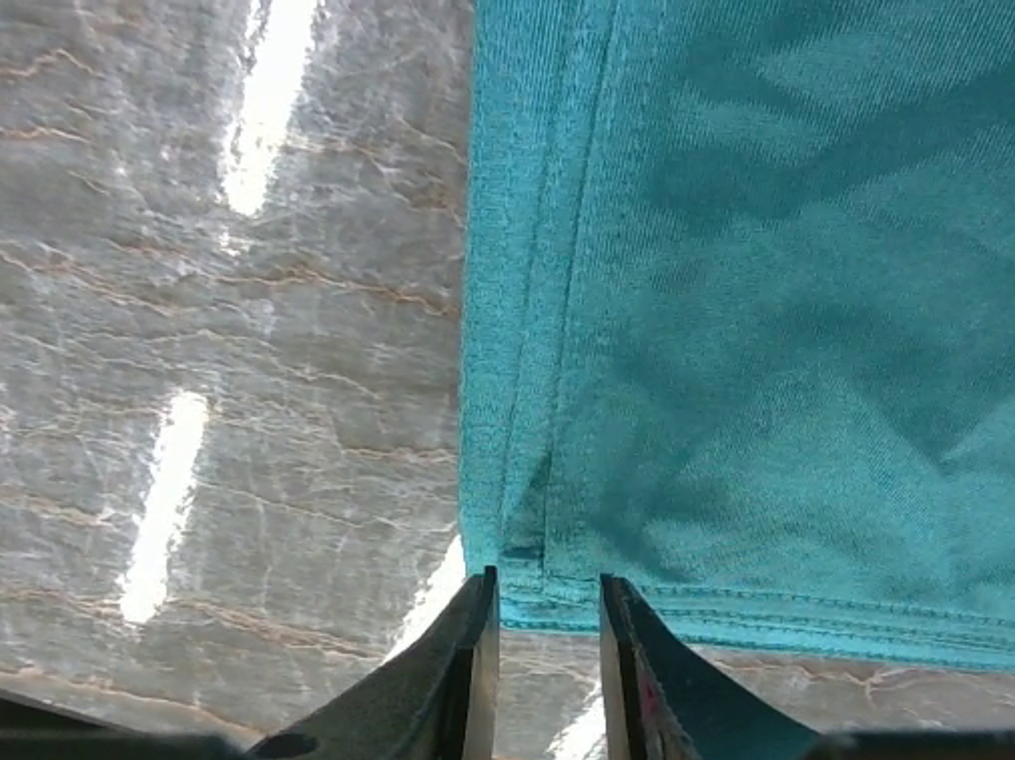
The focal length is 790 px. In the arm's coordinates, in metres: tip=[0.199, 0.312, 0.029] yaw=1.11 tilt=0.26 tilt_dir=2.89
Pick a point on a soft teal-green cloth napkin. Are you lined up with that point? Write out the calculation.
Soft teal-green cloth napkin: pixel (835, 281)
Going straight down, the gripper lands at: (551, 549)
Gap right in the image ~ 0.046 m
Gap up in the image ~ 0.056 m
Image right, in the arm's axes = (cos(yaw), sin(yaw)) = (cos(1.11), sin(1.11)) = (0.445, 0.896)
Image up, in the arm's axes = (-sin(yaw), cos(yaw)) = (-0.896, 0.445)
Move = gap right * image right + gap up * image up = 0.046 * (0.445, 0.896) + 0.056 * (-0.896, 0.445) = (-0.030, 0.066) m
Target = tip + move = (0.199, 0.312) + (-0.030, 0.066) = (0.169, 0.378) m
Distance to move = sqrt((-0.030)**2 + 0.066**2) = 0.072 m
Lined up (within 0.02 m)? 0.072 >= 0.02, so no
